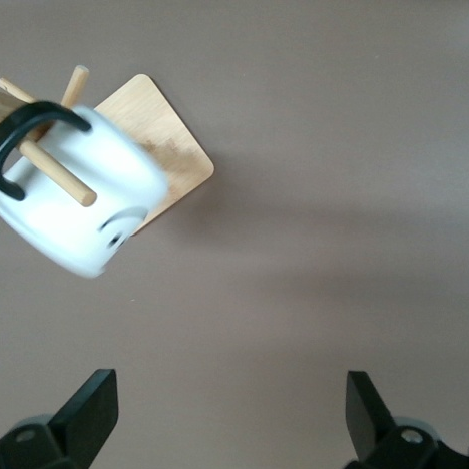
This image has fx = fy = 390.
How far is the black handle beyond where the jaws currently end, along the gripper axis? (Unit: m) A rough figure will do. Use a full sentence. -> The black handle lies ahead of the gripper tips, along the gripper axis, by 0.06 metres.
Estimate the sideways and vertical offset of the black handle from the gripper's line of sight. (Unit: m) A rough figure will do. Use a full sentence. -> Getting the TCP in line with the black handle takes 0.11 metres left and 0.13 metres up.
